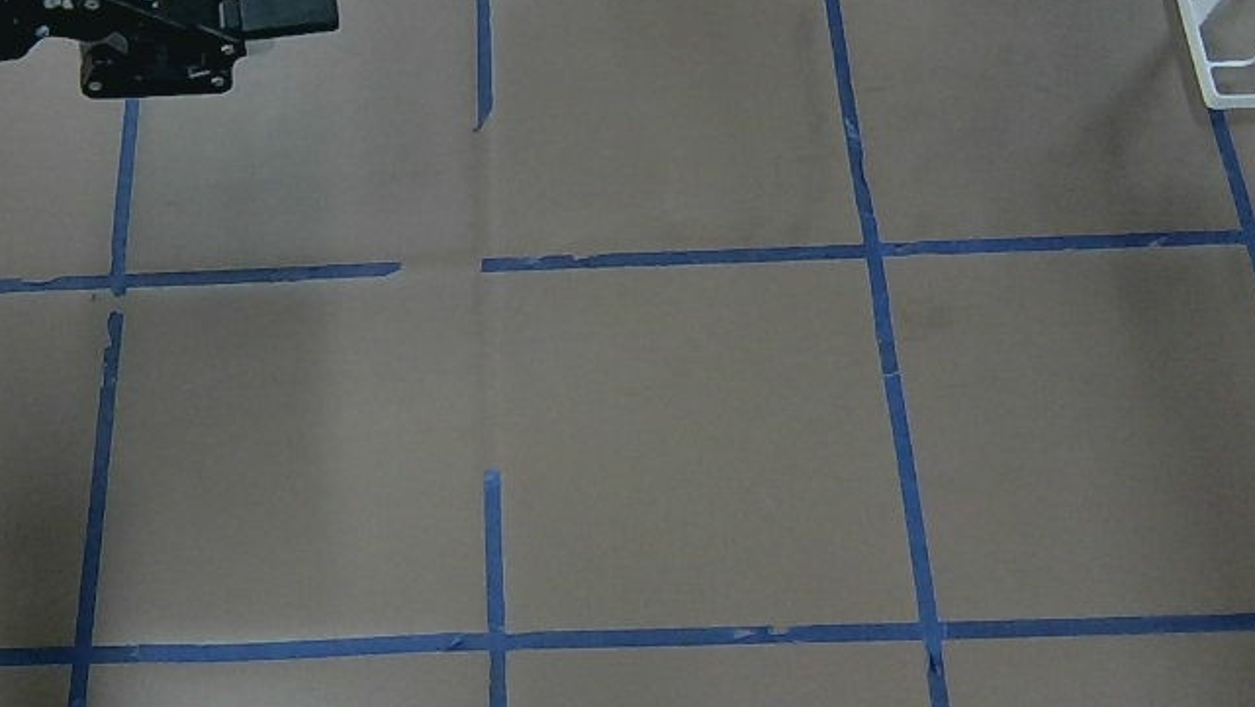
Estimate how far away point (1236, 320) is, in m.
0.838
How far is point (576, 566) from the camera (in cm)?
79.8
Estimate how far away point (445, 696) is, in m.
0.774
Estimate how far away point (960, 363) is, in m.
0.839
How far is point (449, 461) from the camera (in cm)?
83.1
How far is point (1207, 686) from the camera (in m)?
0.753
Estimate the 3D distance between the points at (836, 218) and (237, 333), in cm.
39.3
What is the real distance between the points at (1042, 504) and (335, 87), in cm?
52.3
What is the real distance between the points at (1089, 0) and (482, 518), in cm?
55.3
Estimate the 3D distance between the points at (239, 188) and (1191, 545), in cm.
62.1
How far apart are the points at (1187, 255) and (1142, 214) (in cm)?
3.7
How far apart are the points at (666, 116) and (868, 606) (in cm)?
34.1
